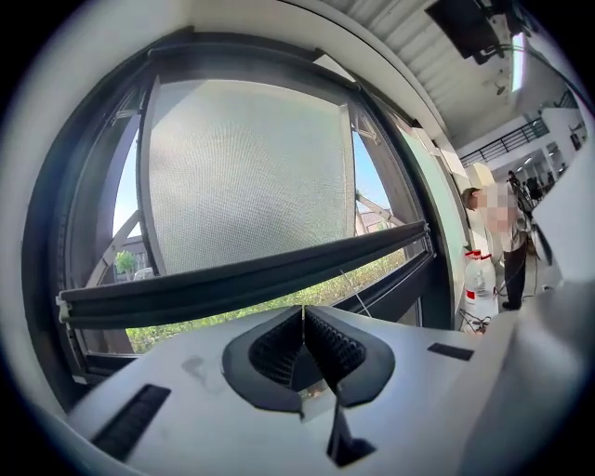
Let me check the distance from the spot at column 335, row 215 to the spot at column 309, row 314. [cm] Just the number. 58.1
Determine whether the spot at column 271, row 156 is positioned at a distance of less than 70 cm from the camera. Yes.
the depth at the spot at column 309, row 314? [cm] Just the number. 9.4
